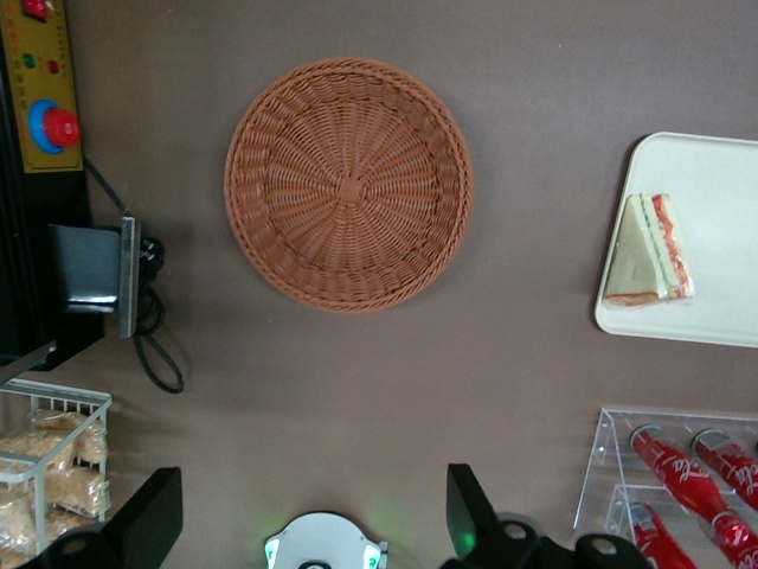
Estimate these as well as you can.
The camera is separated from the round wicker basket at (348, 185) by 58.0 cm.
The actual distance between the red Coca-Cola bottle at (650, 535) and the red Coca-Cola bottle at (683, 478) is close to 9.2 cm.
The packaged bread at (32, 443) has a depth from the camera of 63.6 cm.
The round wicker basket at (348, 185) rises 5.7 cm from the work surface.
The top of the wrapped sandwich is 10.3 cm above the work surface.
